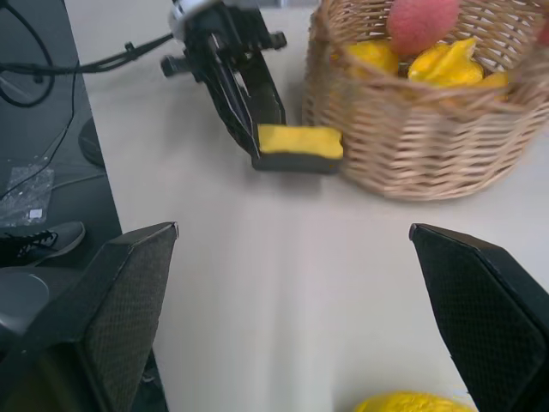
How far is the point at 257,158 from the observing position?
0.25 meters

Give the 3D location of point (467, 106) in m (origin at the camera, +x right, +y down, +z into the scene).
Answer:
(0.117, -0.058, 0.199)

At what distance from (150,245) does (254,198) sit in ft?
0.70

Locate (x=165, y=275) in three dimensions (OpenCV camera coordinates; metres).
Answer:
(-0.029, 0.019, 0.093)

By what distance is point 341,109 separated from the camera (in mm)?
243

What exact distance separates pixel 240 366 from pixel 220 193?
141 millimetres

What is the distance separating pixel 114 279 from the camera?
0.06m

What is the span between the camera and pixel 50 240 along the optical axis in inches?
35.17

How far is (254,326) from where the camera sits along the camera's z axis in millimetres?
233

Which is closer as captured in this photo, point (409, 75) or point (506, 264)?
point (506, 264)

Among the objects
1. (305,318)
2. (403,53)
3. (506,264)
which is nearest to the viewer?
(506,264)

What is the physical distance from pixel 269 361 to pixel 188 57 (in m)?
0.22

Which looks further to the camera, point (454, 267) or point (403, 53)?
point (403, 53)

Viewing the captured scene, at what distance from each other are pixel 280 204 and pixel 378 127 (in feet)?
0.34

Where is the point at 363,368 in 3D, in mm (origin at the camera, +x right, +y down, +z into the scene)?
(59, 104, 213)

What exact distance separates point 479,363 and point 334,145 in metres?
0.20

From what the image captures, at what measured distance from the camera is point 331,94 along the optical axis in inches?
9.64

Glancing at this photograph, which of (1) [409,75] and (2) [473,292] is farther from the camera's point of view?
(1) [409,75]

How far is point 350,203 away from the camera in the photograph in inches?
11.29

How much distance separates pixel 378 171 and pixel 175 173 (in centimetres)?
17.9

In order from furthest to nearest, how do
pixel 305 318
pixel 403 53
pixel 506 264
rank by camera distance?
1. pixel 403 53
2. pixel 305 318
3. pixel 506 264

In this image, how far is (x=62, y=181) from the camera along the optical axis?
101.9 cm

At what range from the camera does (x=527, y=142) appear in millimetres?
250
